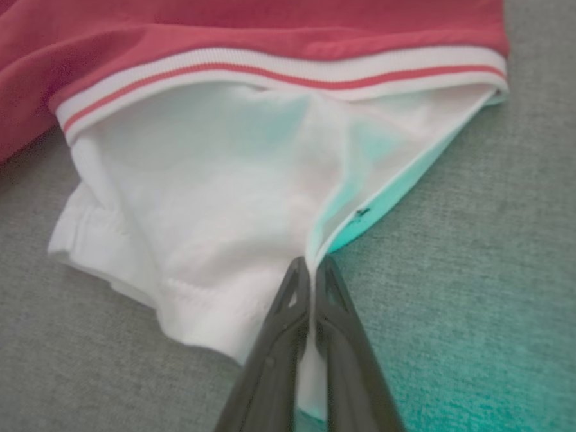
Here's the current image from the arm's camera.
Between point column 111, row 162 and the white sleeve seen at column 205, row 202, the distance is 34 mm.
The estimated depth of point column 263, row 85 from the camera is 105 mm.
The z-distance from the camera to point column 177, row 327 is 93 mm.
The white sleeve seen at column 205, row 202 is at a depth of 106 mm.
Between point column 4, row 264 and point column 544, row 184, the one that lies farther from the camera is point column 4, row 264.
